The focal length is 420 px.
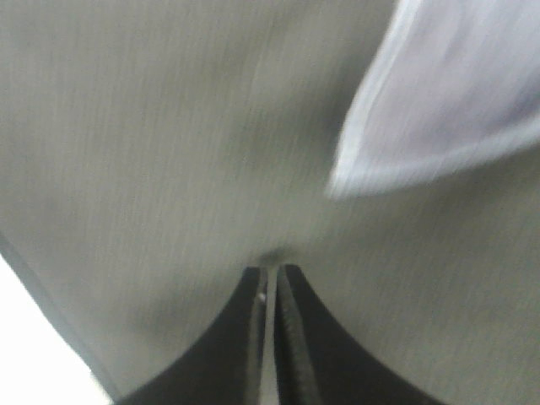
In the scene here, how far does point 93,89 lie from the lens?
0.126 m

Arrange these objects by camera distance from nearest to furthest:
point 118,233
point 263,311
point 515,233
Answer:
point 263,311, point 515,233, point 118,233

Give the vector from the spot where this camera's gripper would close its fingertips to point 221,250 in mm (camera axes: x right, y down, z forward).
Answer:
(-16, -11, 17)

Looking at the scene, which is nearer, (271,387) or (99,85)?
(99,85)

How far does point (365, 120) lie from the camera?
0.388 ft

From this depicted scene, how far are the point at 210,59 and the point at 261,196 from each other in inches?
1.67

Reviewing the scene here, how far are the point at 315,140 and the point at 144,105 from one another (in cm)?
5.2

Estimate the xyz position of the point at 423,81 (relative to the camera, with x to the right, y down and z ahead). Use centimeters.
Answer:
(4.1, -2.9, 11.4)

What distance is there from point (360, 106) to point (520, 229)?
55mm

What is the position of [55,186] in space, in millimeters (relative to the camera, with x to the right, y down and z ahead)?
(-67, -1, 134)

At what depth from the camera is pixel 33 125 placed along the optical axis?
132mm

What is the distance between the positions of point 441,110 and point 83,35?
10.4cm

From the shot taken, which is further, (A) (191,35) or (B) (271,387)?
(B) (271,387)

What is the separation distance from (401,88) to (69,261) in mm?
117

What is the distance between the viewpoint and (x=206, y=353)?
0.074 m

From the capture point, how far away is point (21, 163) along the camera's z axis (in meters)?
0.137

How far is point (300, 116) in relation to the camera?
0.399ft

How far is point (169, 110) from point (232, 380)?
0.273 ft

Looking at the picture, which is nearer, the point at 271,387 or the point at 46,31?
the point at 46,31

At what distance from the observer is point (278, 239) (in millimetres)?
133

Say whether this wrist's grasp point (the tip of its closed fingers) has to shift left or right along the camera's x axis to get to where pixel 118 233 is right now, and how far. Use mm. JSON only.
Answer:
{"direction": "left", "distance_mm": 50}

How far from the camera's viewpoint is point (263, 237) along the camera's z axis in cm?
13.4

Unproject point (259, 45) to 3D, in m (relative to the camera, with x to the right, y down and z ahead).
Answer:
(-0.003, -0.040, 0.118)

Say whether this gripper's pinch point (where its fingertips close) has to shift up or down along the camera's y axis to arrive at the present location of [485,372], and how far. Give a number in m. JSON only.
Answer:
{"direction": "down", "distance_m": 0.027}

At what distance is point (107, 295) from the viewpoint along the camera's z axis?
5.80 inches

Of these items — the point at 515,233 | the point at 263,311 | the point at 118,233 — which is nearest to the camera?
the point at 263,311

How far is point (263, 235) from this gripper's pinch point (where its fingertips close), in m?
0.021
